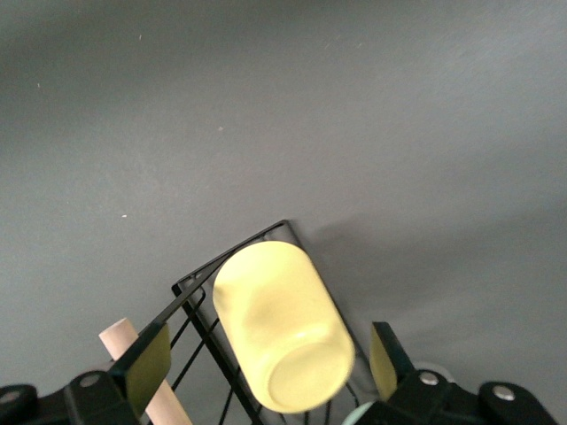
Give a pixel on the yellow tapered plastic cup, and its distance along the optical axis in centimeters. -> 279,341, 17.5 cm
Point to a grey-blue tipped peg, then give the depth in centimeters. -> grey-blue tipped peg not visible
Estimate the camera's range to the point at 137,328. In centimeters, please. -> 35.2
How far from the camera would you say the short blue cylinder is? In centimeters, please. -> not in frame
